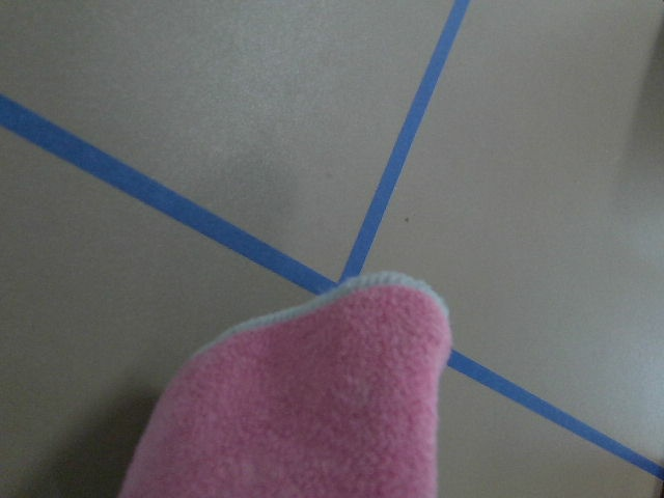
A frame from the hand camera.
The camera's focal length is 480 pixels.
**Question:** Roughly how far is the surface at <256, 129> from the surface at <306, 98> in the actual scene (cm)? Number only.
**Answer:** 3.2

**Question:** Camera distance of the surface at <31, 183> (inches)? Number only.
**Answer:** 6.7

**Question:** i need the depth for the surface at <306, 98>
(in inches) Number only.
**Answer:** 9.2

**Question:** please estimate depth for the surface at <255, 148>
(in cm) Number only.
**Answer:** 21.7

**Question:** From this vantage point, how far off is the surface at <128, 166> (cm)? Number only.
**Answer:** 18.7

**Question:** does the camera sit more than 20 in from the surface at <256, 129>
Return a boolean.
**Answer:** False

